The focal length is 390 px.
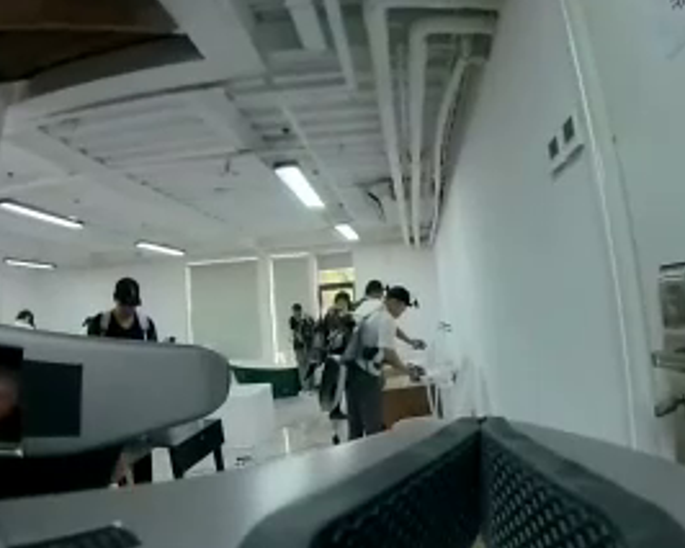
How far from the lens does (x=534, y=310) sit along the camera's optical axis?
1.214 metres

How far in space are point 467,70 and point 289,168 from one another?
64.79 inches

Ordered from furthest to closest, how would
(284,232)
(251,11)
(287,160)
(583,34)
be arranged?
(284,232)
(287,160)
(251,11)
(583,34)

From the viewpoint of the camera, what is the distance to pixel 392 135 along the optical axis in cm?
244.3

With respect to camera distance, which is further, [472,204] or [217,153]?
[217,153]

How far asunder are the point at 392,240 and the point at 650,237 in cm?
427.5

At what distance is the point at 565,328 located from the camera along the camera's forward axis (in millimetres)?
926

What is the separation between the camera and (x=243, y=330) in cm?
524.0

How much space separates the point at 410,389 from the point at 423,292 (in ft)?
4.034

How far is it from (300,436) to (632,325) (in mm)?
4875

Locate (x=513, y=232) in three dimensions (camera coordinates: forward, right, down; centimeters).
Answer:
(138.7, 65.0, -15.4)

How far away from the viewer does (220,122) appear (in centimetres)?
260.5

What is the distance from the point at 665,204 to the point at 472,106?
1.779m

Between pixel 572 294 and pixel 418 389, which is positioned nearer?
pixel 572 294

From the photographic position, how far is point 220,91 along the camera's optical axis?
95.21 inches

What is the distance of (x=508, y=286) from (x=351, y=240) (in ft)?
10.985

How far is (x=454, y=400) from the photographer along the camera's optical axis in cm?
290.3

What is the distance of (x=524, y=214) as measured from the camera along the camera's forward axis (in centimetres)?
120.6

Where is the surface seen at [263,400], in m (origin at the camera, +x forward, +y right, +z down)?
(5.210, -1.054, 1.621)

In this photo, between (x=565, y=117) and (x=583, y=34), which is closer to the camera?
(x=583, y=34)

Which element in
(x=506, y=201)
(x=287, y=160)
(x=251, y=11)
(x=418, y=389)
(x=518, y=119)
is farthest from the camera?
(x=418, y=389)

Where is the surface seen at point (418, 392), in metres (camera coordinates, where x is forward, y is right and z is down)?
(3.813, 0.712, 1.196)

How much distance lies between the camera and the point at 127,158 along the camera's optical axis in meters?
3.226
